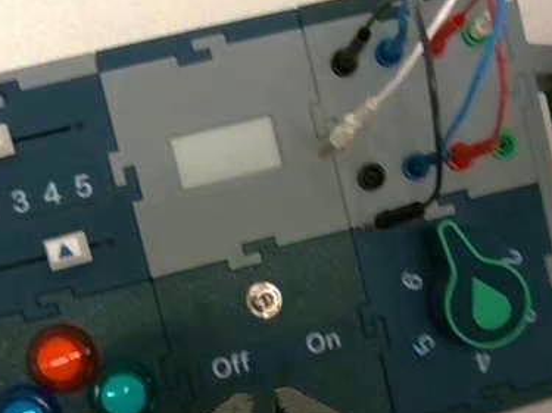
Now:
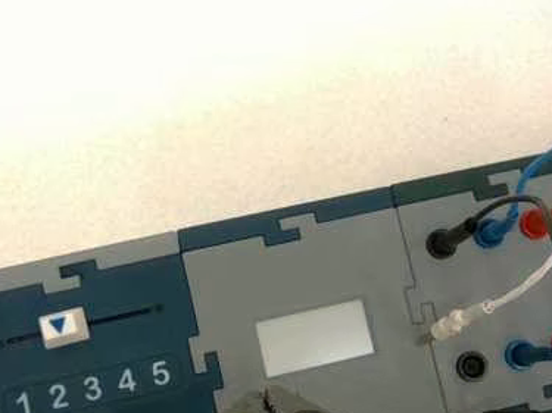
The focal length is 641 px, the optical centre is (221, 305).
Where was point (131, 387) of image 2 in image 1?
[56, 199]
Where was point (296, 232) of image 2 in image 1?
[207, 53]
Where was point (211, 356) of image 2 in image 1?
[130, 170]
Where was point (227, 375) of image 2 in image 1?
[145, 188]
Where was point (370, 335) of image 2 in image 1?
[278, 150]
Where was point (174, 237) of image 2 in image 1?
[92, 58]
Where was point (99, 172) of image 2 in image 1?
[27, 15]
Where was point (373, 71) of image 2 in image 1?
out of view
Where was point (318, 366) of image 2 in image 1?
[230, 179]
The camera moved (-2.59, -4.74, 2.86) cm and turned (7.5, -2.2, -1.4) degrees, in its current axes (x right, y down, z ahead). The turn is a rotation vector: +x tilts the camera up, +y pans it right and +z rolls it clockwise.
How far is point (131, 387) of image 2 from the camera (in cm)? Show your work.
In image 1: (56, 199)
Lens distortion: small
Corrected for the turn = (56, 199) rotated by (-7.5, 2.2, 1.4) degrees = (86, 281)
Shift in y = 281 − 387 = -106 px
Pixels from centre = 281 − 305 = -24 px
Depth = (focal length × move down − pixels from centre × move ahead) / shift = (641 × (-4.74) − (-24) × 2.86) / (-106) = (-3038.34 − (-68.64)) / (-106) = -2969.7 / (-106) = 28.0 cm
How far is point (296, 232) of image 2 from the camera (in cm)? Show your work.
In image 1: (207, 53)
Lens distortion: small
Corrected for the turn = (207, 53) rotated by (-7.5, 2.2, 1.4) degrees = (237, 146)
Shift in y = 146 − 232 = -86 px
Pixels from centre = 146 − 305 = -159 px
Depth = (focal length × move down − pixels from centre × move ahead) / shift = (641 × (-4.74) − (-159) × 2.86) / (-86) = (-3038.34 − (-454.74)) / (-86) = -2583.6 / (-86) = 30.0 cm
